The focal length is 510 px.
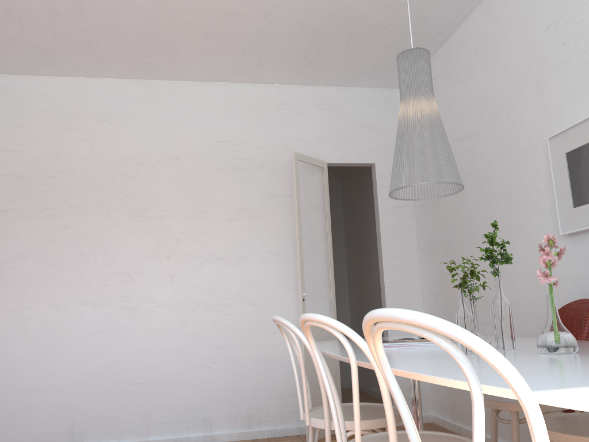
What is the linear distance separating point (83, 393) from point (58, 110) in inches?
86.6

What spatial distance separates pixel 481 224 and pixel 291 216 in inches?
60.3

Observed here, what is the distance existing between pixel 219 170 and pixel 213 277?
881 millimetres

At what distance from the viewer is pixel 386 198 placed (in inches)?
175

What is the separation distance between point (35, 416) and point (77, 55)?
2.66 meters

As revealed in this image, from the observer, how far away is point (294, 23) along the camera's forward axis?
353 centimetres

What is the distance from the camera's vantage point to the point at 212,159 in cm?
423

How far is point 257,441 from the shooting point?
3813mm

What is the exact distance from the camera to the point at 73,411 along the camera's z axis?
12.2 feet

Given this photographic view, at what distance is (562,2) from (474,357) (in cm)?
213

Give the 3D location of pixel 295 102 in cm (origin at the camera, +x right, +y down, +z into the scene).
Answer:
(1, -111, 445)

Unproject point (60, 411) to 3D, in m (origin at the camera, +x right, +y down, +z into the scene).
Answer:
(-1.70, 1.32, 3.70)

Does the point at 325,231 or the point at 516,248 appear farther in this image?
the point at 325,231

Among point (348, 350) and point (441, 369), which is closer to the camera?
point (441, 369)

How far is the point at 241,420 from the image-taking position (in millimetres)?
3918

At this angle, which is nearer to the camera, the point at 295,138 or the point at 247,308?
the point at 247,308

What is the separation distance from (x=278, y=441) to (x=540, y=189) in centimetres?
252

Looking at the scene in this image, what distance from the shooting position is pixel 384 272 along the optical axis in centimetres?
433

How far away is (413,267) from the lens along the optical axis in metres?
4.39

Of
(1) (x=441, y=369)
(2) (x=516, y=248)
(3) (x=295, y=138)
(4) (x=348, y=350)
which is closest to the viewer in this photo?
(1) (x=441, y=369)

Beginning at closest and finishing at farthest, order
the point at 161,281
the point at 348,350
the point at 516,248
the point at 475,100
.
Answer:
the point at 348,350 → the point at 516,248 → the point at 475,100 → the point at 161,281

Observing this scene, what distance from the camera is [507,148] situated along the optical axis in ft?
10.3

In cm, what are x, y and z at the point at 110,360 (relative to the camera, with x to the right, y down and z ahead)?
(-138, 98, 382)
